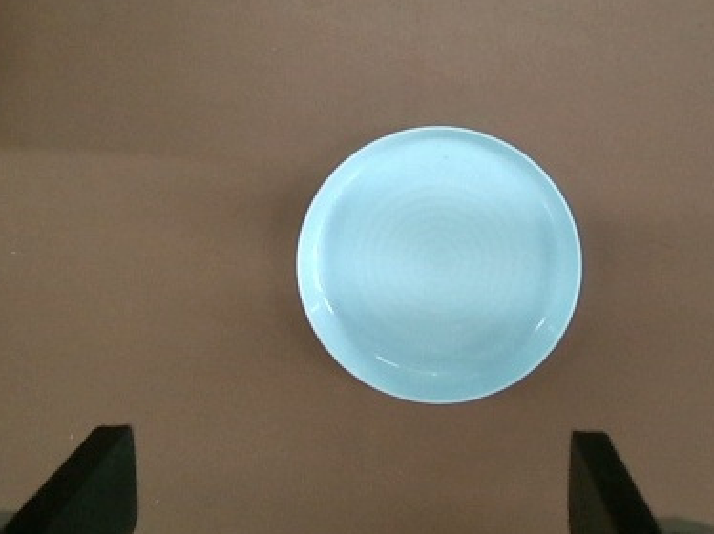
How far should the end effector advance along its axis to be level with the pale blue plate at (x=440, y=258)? Approximately 33.1 centimetres.
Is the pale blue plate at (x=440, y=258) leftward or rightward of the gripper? Hmm, right.
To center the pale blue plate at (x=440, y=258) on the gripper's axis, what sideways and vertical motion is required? It's 3.4 centimetres to the right and 3.1 centimetres down in the gripper's frame.
